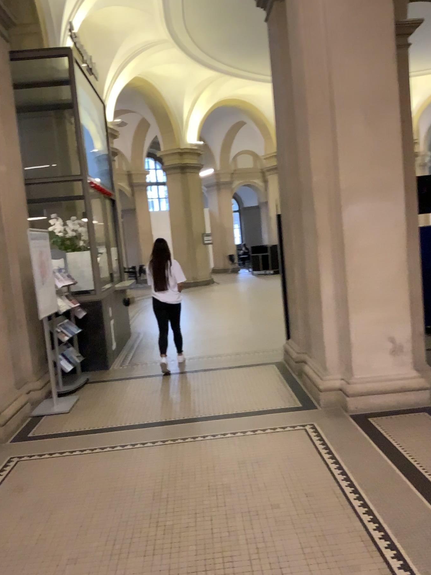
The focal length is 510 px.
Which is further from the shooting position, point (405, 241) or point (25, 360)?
point (25, 360)

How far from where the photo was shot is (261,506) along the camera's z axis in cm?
294

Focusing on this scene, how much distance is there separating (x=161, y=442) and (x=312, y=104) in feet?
10.0

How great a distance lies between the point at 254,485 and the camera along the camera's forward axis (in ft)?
10.5

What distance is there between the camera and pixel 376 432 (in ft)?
12.5

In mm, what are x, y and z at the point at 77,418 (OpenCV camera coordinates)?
(-1271, 1206, 4736)

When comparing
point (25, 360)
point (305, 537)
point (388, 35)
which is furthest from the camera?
point (25, 360)

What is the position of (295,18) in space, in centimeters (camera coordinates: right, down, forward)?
(68, -229, 437)

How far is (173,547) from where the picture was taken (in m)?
2.63

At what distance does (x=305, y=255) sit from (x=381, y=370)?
122cm

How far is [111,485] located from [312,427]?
1599 millimetres

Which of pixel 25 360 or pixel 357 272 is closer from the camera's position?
pixel 357 272

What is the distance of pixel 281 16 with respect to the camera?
4621mm

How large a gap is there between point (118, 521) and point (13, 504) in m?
0.78

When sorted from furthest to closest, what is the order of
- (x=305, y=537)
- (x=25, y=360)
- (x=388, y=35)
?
(x=25, y=360), (x=388, y=35), (x=305, y=537)

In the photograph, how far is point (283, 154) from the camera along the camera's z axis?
4844 millimetres

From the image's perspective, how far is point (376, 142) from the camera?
422cm

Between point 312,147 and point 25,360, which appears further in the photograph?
point 25,360

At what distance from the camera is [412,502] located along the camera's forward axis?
2827 millimetres

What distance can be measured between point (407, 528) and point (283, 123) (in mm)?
3490

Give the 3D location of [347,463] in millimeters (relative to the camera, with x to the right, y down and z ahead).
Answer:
(873, 1158, 3366)

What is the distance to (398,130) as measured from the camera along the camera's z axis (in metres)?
4.25

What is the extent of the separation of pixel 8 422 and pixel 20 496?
1.38 metres
